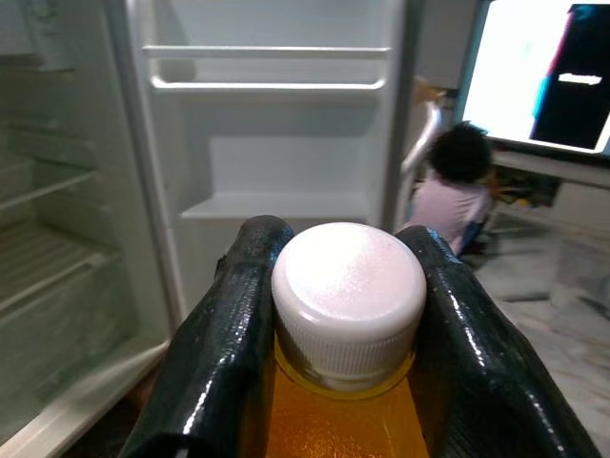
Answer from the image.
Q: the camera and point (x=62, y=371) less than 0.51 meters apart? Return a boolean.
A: false
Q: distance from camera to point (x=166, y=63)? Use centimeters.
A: 53.6 centimeters
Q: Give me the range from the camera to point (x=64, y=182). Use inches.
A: 26.2 inches
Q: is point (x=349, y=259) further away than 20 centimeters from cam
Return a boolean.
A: false
